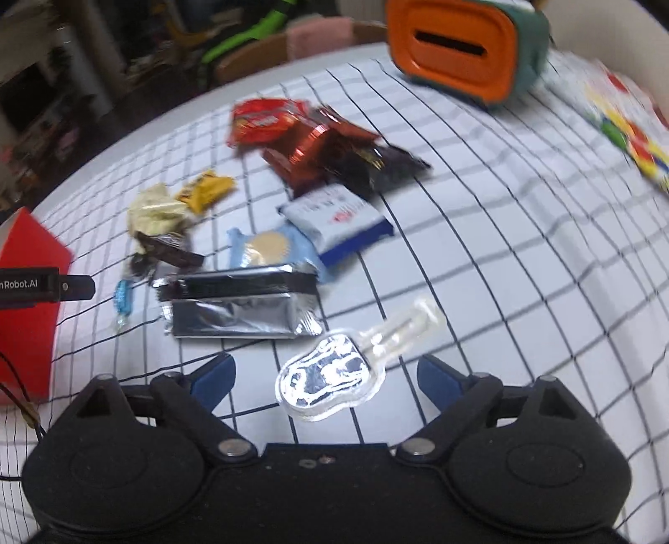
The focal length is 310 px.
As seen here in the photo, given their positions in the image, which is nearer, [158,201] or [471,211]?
[471,211]

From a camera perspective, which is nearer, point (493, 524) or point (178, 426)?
point (493, 524)

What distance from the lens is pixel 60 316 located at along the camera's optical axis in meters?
0.267

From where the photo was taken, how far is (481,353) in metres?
0.177

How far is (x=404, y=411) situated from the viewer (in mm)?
170

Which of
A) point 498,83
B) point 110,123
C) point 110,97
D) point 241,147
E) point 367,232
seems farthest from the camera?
point 110,97

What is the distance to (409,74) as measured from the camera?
1.116 ft

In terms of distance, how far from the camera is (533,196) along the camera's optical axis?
221 mm

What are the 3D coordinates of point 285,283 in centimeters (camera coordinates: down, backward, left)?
(-0.2, -19.4, 2.6)

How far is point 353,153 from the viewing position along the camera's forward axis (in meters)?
0.243

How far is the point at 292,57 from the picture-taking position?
0.586 meters

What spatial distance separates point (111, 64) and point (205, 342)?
4918 millimetres

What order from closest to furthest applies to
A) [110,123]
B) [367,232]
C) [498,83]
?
[367,232]
[498,83]
[110,123]

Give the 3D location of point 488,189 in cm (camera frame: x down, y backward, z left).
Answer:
(-8.5, -24.0, -14.2)

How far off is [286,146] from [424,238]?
14.7cm

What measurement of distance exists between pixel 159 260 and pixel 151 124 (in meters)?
0.428

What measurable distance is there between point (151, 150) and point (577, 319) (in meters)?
0.563

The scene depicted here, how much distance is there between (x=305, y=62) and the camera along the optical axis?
1.507 feet

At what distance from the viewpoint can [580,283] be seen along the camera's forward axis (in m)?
0.179

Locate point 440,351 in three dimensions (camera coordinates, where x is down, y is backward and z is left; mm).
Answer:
(41, -183, -70)

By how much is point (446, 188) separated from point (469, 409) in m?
0.223

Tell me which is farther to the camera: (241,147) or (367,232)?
(241,147)

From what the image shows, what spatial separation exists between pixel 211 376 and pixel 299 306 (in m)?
0.092
